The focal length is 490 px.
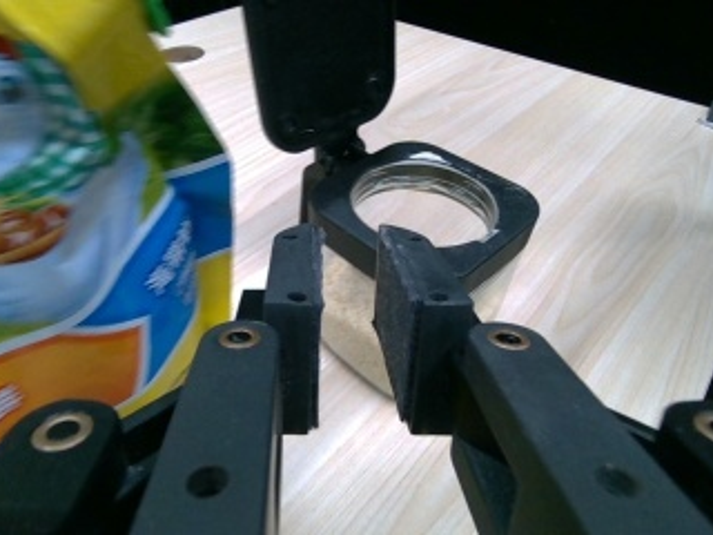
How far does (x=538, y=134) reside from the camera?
0.41m

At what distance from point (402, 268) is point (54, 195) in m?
0.06

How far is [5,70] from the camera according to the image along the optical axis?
60 millimetres

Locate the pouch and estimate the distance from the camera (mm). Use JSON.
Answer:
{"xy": [12, 224], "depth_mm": 70}

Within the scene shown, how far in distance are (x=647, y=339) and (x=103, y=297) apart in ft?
0.86

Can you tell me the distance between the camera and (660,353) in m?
0.25

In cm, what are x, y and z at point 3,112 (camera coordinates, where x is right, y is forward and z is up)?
(-4.9, 6.3, 2.1)

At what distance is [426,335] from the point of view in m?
0.08

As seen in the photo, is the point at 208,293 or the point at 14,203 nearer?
the point at 14,203

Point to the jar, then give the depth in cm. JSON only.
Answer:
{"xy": [357, 335], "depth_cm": 20.7}

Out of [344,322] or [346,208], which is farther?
[344,322]

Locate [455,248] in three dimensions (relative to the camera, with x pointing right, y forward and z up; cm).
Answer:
(3.4, 17.2, 0.7)

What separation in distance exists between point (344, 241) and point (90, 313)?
0.348 ft

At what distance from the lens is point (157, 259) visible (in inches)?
3.81

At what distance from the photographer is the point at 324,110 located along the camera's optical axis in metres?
0.20

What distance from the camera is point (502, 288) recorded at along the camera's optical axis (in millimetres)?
210

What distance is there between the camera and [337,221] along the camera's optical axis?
0.18m

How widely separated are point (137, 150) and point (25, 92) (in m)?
0.02

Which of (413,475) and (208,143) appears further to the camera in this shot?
(413,475)
